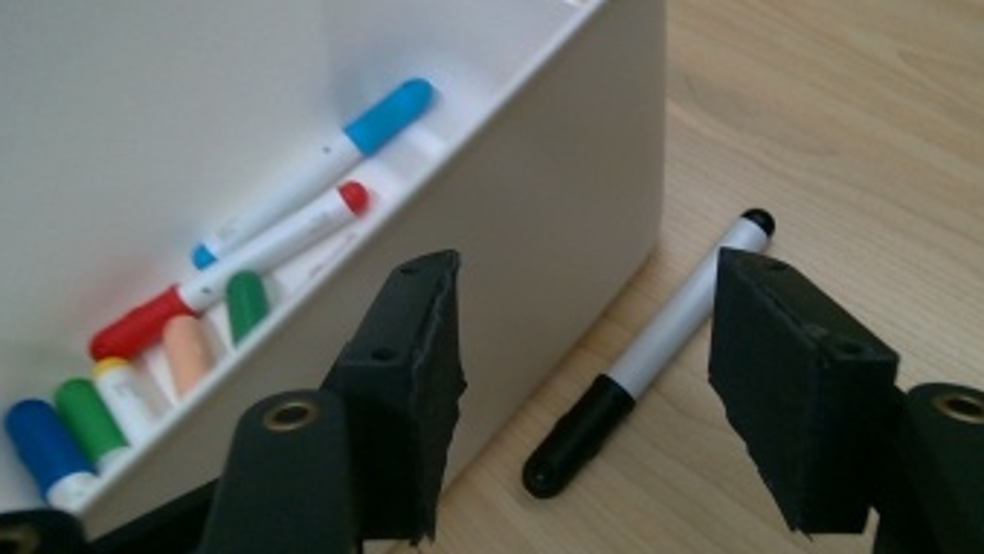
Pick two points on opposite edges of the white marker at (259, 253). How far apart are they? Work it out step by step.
Actual span: about 13.3 cm
Opposite edges: (92, 357), (364, 189)
Apparent span = sqrt((364 - 92)^2 + (357 - 189)^2) = 320 px
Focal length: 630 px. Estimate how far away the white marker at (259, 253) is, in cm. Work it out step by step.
Distance from the camera = focal length * actual span / apparent span = 630 * 13.3 / 320 = 26.2 cm
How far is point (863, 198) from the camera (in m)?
0.250
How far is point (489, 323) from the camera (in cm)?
17.0
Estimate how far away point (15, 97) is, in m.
0.209
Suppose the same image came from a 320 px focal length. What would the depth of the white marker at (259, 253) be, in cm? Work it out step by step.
Distance from the camera = focal length * actual span / apparent span = 320 * 13.3 / 320 = 13.3 cm
